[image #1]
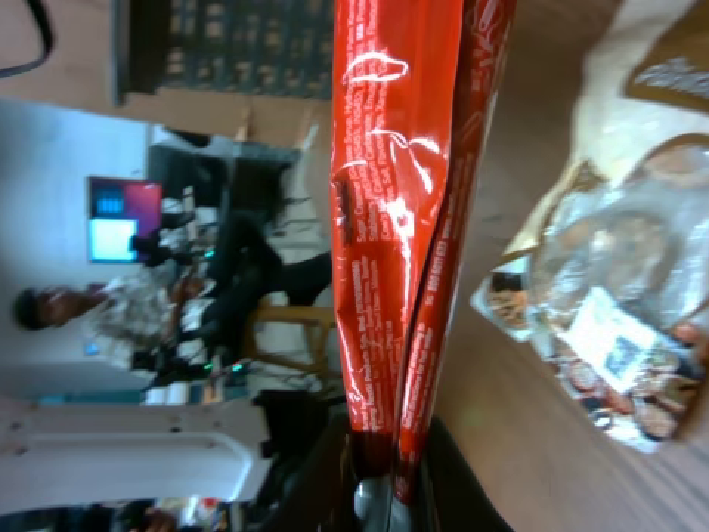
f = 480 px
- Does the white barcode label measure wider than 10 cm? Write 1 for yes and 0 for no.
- 0
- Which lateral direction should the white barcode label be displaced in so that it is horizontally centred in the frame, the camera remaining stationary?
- Left.
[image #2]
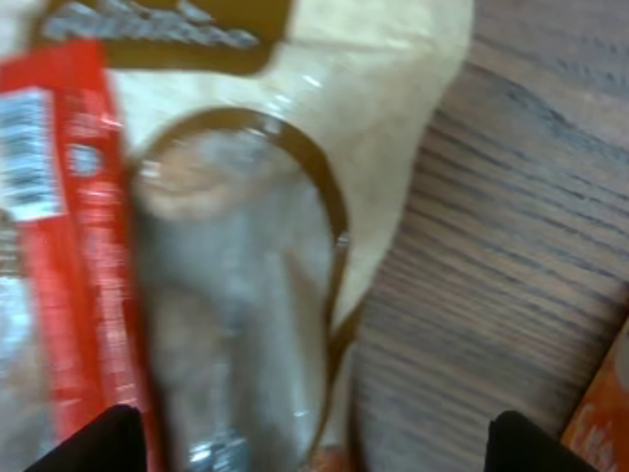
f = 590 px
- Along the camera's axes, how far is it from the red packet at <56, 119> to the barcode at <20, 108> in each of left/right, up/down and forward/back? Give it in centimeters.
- 1.0 cm to the left; 0.3 cm up; 0.2 cm forward.
